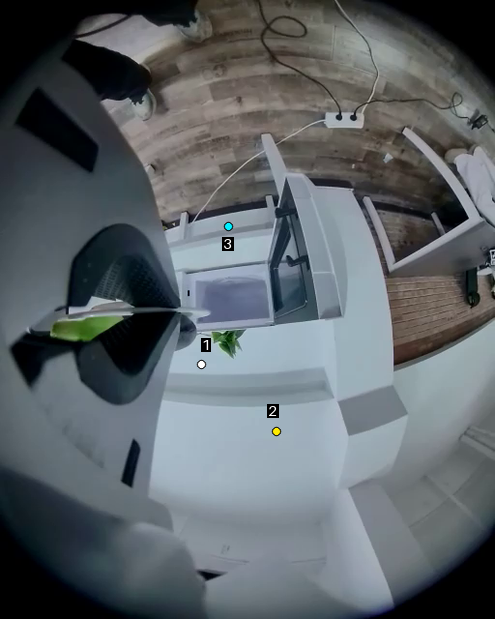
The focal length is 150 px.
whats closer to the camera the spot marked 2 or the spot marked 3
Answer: the spot marked 2
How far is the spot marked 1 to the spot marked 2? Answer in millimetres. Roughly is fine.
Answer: 668 mm
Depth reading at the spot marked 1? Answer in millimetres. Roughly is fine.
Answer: 988 mm
